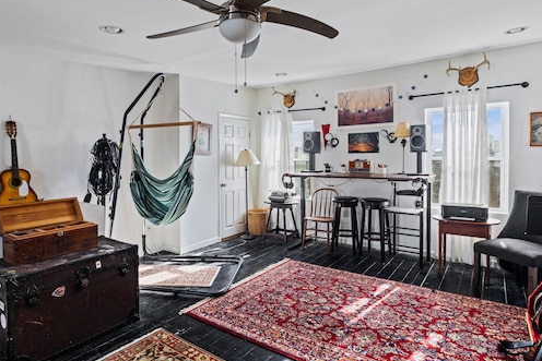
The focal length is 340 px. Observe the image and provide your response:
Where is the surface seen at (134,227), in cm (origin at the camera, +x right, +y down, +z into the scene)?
(-185, 63, 463)

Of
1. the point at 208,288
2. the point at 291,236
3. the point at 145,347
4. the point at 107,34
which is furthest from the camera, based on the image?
the point at 291,236

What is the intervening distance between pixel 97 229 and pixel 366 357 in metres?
2.37

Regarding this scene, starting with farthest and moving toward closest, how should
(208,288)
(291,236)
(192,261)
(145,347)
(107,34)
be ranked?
(291,236) > (192,261) > (208,288) > (107,34) > (145,347)

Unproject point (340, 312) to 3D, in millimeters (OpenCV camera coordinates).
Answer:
(592, 1128, 3009)

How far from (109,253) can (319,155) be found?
11.6 ft

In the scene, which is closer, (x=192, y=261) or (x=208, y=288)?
(x=208, y=288)

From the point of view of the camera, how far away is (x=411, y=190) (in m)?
4.49

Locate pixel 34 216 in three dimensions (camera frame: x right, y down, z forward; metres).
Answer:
(-1.94, 0.29, 2.77)

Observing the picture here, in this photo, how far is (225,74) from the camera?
15.5 ft

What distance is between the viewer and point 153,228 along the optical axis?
4.86m

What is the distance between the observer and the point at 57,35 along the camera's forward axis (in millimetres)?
2945

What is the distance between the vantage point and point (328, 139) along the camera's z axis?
5274mm

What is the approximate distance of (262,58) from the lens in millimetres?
3987

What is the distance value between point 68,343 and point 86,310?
23 cm

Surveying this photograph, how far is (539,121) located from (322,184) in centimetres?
275

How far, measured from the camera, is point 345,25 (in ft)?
9.73

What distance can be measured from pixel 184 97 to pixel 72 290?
2964mm

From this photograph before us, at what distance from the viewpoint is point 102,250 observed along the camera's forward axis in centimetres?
273

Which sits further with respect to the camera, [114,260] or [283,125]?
[283,125]

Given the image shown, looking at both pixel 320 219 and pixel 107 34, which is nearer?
pixel 107 34

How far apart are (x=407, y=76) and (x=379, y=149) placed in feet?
3.39

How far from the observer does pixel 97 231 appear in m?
3.00
